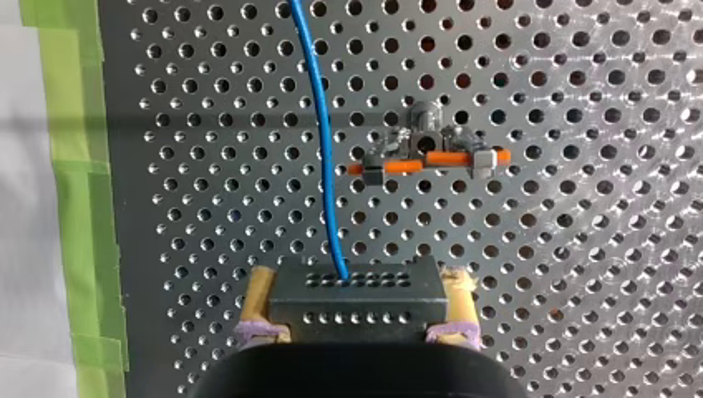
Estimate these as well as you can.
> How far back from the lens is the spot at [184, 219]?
32.0cm
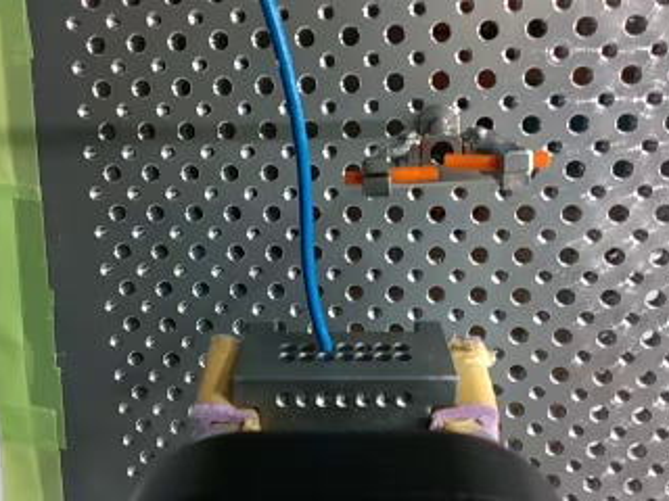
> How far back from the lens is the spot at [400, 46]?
27.2cm
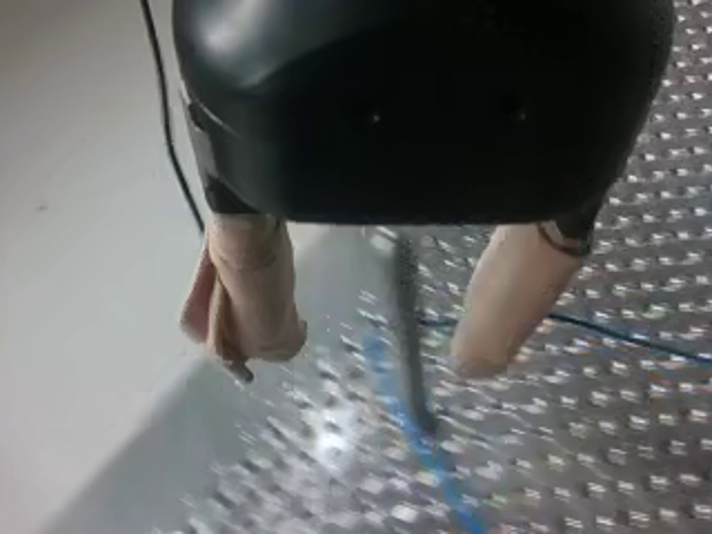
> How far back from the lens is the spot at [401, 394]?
34.1cm
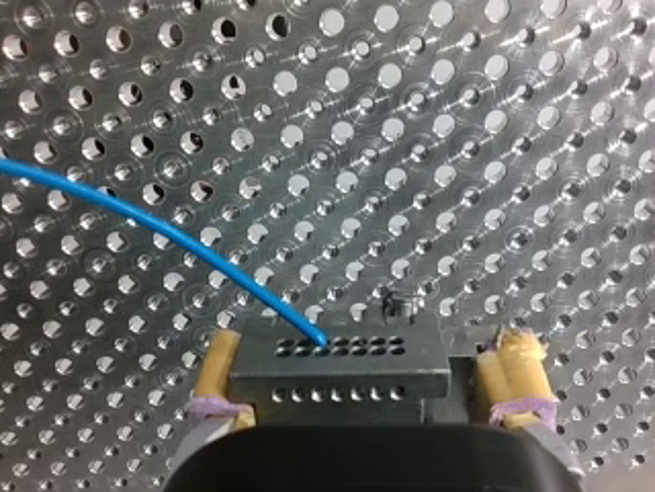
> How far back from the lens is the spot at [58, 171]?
26.2cm
